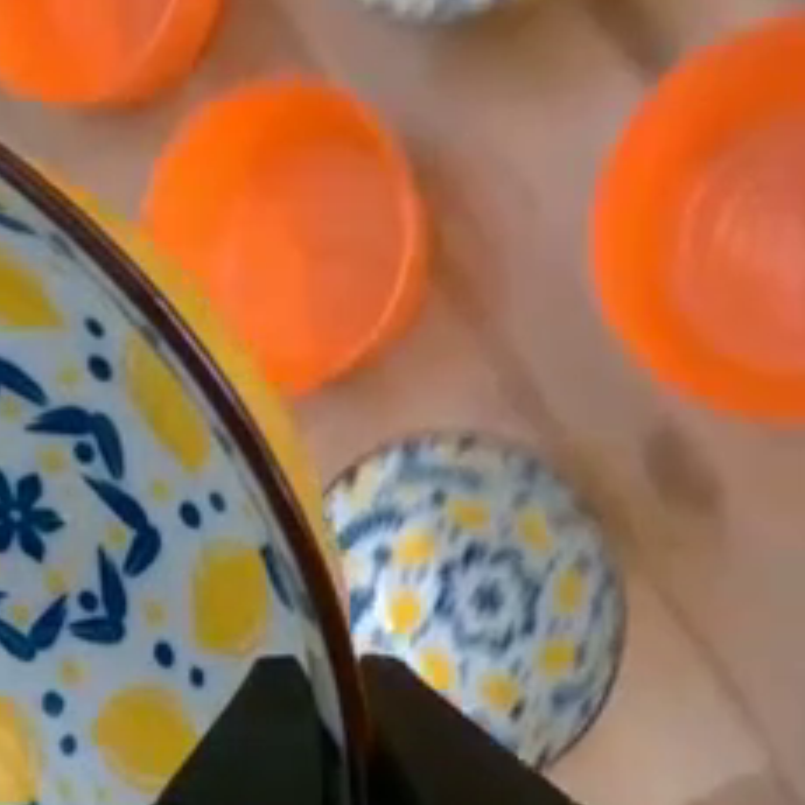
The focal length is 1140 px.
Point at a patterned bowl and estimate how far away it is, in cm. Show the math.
Location: (477, 561)
Edge pixels: (341, 479), (617, 669)
Apparent size = √((617 − 341)² + (669 − 479)²) = 335 px
Actual size ≈ 11.7 cm
Depth = focal length × actual size ÷ apparent size = 1140 × 11.7 ÷ 335 = 39.8 cm
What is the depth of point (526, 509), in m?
0.406
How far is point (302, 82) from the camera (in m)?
0.421
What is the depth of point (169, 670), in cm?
14.3
